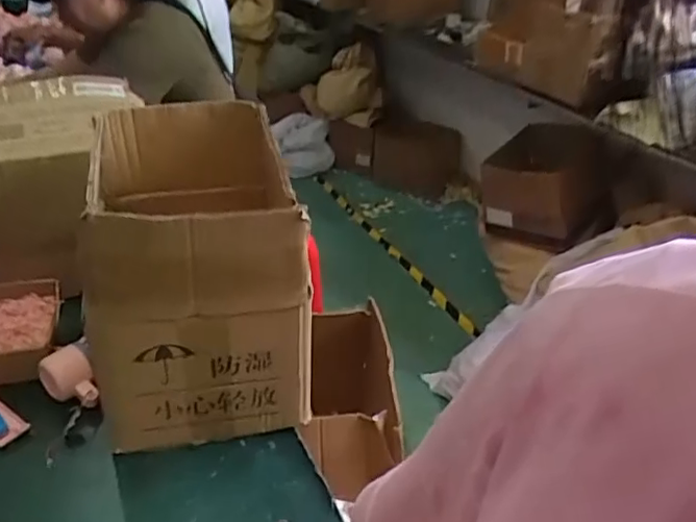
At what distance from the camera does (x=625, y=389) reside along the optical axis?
0.21 metres

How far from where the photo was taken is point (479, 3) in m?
2.49

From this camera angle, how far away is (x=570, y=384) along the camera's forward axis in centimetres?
22.6

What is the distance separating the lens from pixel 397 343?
6.348ft

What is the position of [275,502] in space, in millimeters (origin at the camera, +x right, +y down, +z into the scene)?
(-75, 250, 640)

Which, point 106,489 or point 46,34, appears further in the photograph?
point 46,34

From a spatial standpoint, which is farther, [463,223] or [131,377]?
[463,223]

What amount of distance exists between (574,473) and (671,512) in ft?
0.10

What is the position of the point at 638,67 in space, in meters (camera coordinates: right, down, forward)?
(0.759, -0.508, 1.697)

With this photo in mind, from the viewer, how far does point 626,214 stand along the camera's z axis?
1.98 meters

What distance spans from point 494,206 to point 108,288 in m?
1.61

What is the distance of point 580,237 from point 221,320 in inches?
62.51

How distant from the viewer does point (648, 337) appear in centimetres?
21.5

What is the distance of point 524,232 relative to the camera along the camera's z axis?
1984 mm

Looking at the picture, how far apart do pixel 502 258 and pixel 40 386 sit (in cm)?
169.0

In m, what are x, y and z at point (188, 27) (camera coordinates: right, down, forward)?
(-0.340, -0.496, 1.311)

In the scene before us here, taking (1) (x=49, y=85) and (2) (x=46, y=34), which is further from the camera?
(2) (x=46, y=34)

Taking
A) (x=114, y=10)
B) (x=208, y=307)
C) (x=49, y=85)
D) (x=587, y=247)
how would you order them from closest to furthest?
(x=208, y=307) < (x=49, y=85) < (x=114, y=10) < (x=587, y=247)

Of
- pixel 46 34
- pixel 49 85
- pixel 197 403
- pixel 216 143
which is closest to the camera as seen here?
pixel 197 403

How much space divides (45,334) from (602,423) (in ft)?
2.46

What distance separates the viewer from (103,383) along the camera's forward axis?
636 millimetres

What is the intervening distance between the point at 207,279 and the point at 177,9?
92.3cm

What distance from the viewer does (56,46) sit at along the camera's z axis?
178.9 centimetres
